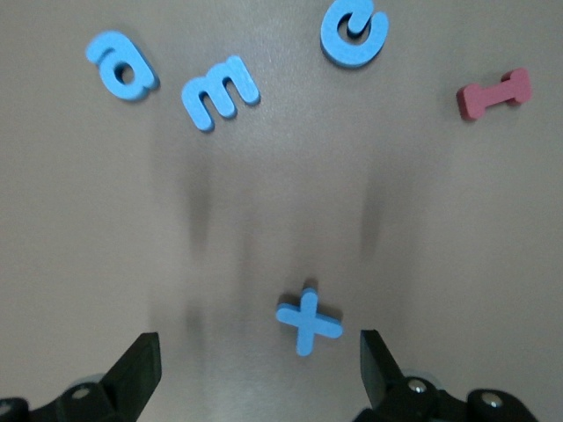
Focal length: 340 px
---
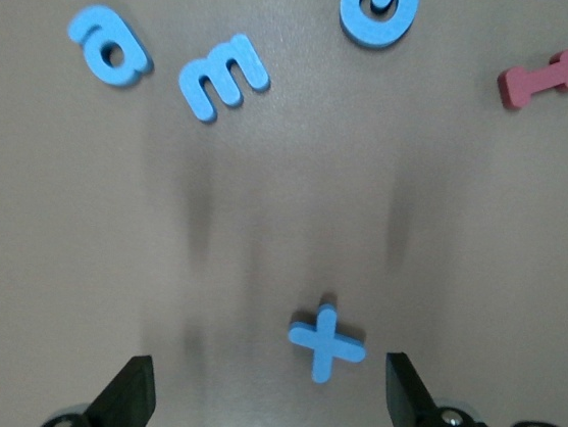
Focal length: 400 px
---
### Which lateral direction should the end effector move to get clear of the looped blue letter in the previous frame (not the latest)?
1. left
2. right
2. right

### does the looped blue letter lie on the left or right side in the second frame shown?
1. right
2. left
2. left

